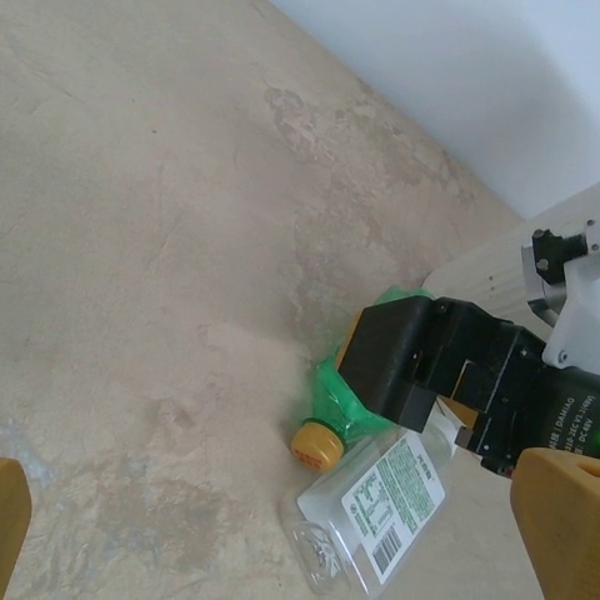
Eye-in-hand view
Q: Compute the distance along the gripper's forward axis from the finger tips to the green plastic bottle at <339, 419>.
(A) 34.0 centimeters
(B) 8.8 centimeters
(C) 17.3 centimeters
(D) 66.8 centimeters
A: C
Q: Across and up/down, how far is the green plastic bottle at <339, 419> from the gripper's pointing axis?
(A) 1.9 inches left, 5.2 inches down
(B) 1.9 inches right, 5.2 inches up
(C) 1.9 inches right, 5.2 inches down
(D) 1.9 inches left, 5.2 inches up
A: C
